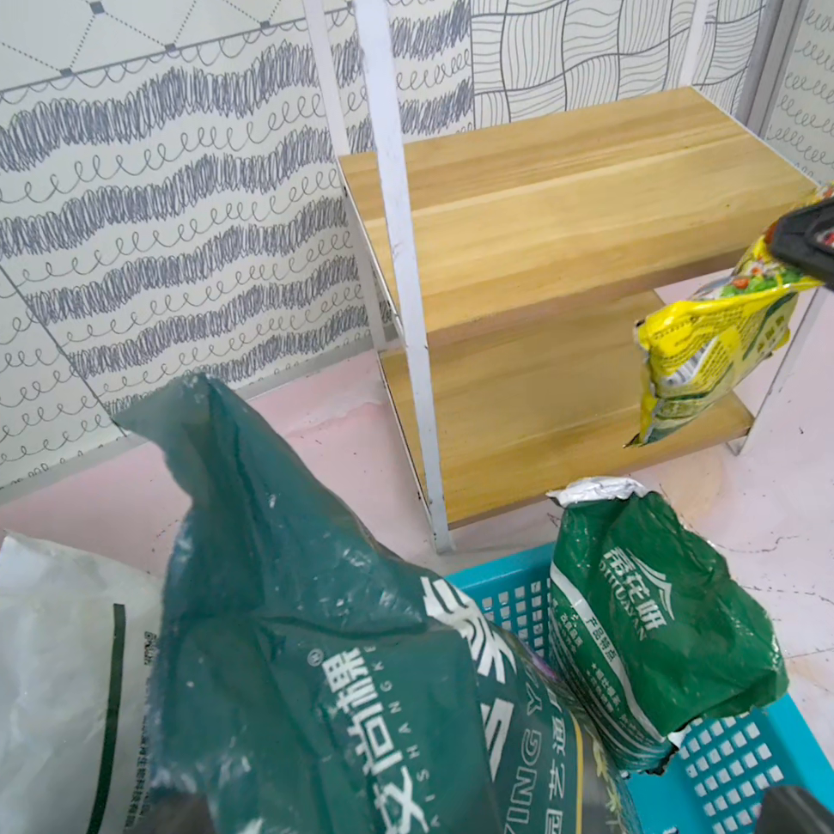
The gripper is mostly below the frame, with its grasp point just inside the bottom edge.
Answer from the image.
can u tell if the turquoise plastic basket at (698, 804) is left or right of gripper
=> In the photo, the turquoise plastic basket is found to the right of the gripper.
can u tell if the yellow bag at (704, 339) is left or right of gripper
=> In the photo, the yellow bag at (704, 339) is found to the right of the gripper.
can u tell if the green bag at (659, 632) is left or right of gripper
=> In the photo, the green bag at (659, 632) is found to the right of the gripper.
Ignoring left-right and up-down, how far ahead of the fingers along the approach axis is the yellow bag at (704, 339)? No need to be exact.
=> For the fingertips to be even with the yellow bag at (704, 339), the arm must advance 21 cm.
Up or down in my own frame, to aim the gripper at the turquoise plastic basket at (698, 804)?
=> In the gripper frame, the vertical direction toward the turquoise plastic basket at (698, 804) is down.
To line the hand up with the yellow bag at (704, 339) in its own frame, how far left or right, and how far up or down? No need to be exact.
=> The sideways and vertical offset from the gripper's axis to the yellow bag at (704, 339) is 10 cm to the right and 3 cm up.
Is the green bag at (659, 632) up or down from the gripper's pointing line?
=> To aim directly at the green bag at (659, 632), the end effector must shift, in its own frame, down.
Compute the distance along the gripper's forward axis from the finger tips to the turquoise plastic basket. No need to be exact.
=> Depth-wise, along the approach, the turquoise plastic basket lies in front of the fingers by 18 cm.
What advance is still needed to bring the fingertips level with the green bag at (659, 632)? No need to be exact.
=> Only counting the approach direction, the green bag at (659, 632) is forward of the fingertip plane by 13 cm.
